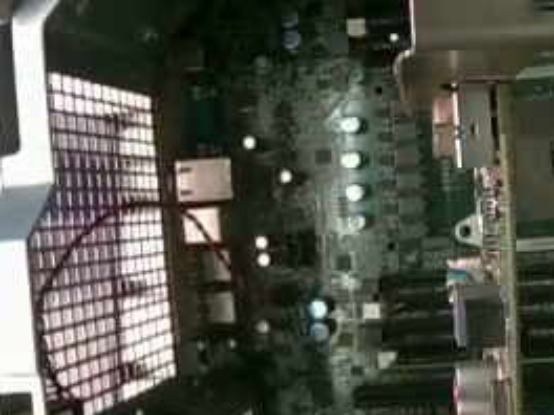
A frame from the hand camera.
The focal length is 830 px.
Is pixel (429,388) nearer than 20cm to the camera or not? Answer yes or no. no
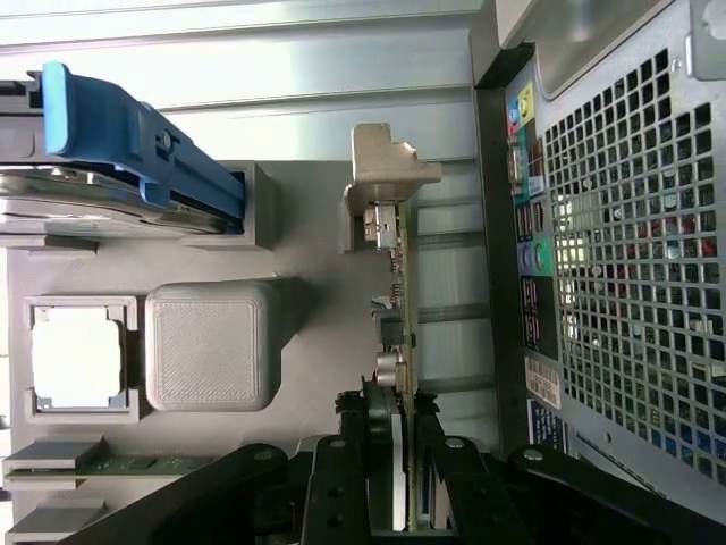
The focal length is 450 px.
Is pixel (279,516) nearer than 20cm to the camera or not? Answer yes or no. yes
